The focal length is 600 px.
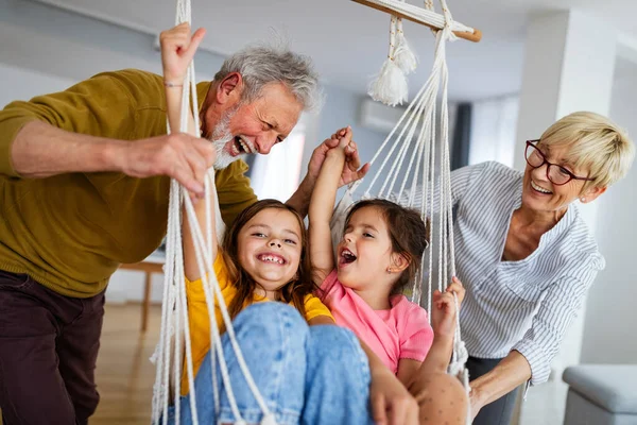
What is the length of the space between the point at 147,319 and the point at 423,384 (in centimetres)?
349

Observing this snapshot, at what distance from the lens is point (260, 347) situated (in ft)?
3.37

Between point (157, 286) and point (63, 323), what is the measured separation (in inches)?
175

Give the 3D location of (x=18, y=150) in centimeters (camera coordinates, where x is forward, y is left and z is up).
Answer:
(101, 51, 11)

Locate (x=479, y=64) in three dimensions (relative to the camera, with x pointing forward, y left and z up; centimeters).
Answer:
(498, -135, 124)

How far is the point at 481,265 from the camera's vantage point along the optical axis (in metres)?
1.73

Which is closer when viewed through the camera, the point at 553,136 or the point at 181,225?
the point at 181,225

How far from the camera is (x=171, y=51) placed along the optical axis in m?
1.07

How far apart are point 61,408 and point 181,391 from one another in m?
0.26

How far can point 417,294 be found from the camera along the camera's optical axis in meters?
1.64

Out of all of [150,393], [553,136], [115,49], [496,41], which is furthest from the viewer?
[115,49]

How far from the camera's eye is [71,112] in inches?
47.9

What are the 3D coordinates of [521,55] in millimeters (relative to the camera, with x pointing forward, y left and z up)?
(4676, -1595, 1228)

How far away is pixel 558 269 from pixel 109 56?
4.57 metres

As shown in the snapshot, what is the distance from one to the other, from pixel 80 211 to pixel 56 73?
13.5 feet

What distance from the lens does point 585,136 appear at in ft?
5.03

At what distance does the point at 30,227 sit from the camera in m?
1.39

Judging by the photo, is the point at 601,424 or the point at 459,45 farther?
the point at 459,45

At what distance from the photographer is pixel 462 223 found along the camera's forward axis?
1788mm

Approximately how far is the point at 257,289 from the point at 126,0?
3847mm

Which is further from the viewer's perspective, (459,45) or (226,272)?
(459,45)

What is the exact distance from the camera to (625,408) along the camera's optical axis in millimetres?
2115

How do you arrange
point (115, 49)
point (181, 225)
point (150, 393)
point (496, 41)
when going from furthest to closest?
point (115, 49), point (496, 41), point (150, 393), point (181, 225)
